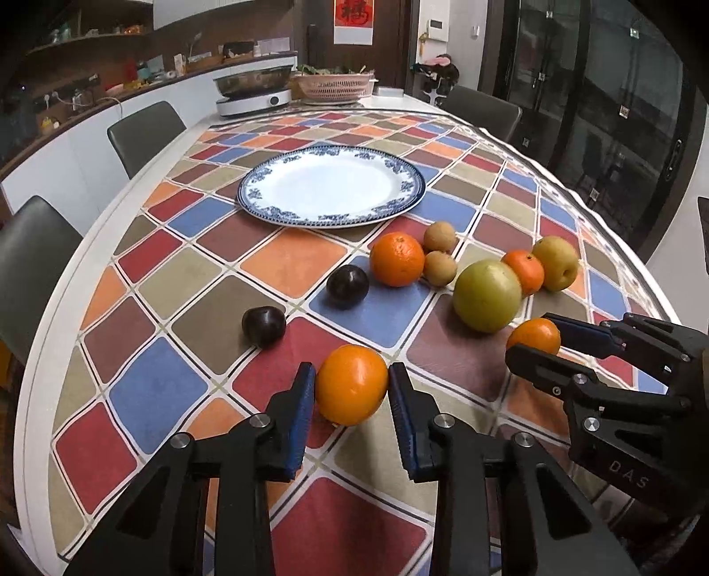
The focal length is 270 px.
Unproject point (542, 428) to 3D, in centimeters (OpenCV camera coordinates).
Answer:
(12.1, 8.1, 12.8)

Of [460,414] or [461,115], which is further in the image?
[461,115]

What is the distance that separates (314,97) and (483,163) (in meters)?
0.565

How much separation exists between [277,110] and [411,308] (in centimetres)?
78.5

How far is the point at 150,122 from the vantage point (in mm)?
578

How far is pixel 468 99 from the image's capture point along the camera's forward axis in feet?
2.237

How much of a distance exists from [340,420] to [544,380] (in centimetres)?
10.0

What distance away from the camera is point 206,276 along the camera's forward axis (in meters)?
0.206

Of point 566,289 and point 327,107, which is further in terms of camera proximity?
point 327,107

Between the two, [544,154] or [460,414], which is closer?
[460,414]

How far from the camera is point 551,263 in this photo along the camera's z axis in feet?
0.597

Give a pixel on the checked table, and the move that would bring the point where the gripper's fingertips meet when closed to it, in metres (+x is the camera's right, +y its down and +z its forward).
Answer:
(284, 271), offset (-0.053, -0.058, 0.078)

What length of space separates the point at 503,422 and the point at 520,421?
0.53 inches

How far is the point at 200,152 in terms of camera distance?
425 millimetres

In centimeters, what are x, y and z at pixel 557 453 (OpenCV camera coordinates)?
(13.0, 9.7, 11.5)

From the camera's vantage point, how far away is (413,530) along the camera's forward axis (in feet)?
0.323

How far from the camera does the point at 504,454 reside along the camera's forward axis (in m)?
0.062

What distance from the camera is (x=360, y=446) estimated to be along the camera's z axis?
12.9 centimetres
